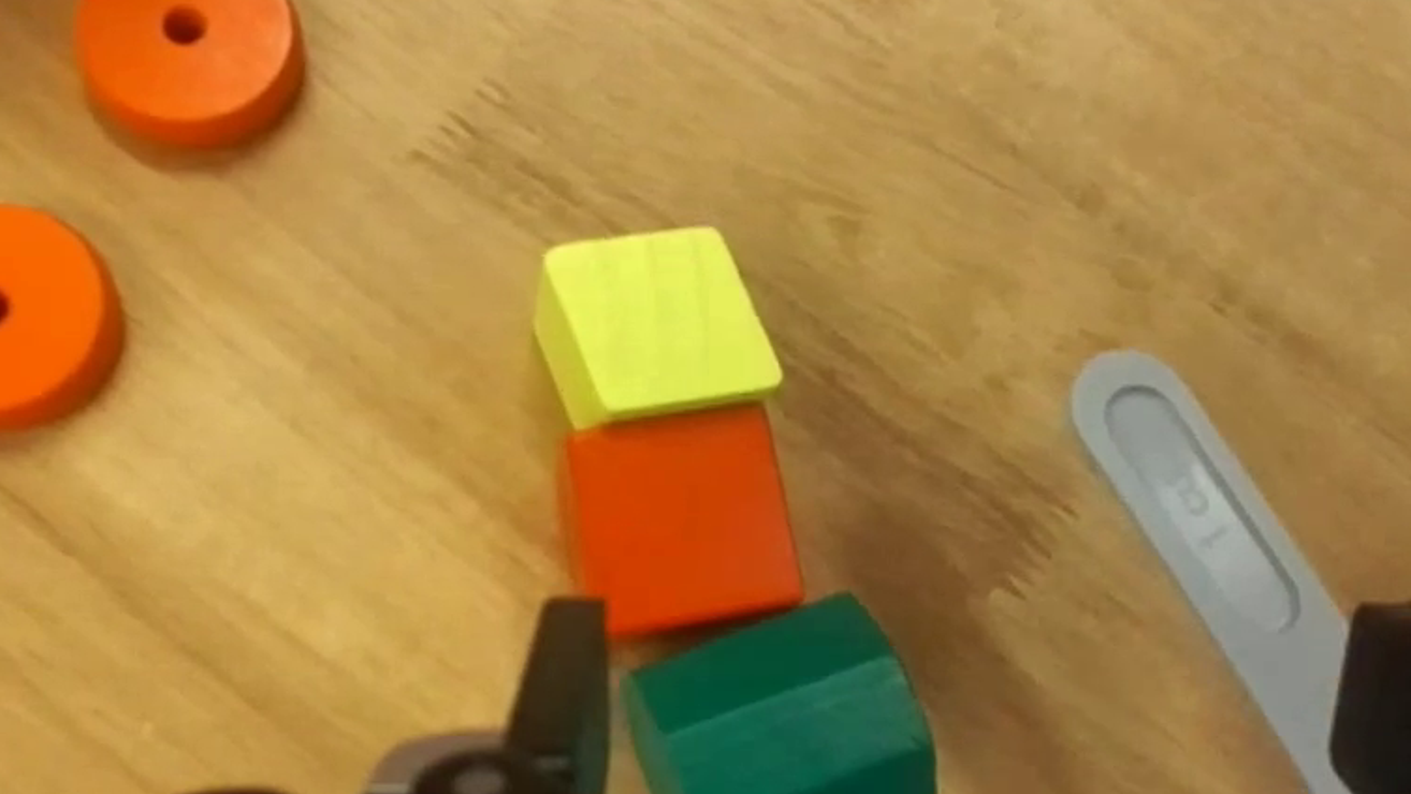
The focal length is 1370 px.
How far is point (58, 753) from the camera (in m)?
0.216
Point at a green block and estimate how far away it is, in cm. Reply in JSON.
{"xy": [779, 718], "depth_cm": 19.9}
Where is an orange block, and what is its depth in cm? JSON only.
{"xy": [672, 484], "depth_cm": 21.2}
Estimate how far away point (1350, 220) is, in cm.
27.8
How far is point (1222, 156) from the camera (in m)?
0.276
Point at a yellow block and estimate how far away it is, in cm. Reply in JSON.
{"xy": [646, 324], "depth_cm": 21.2}
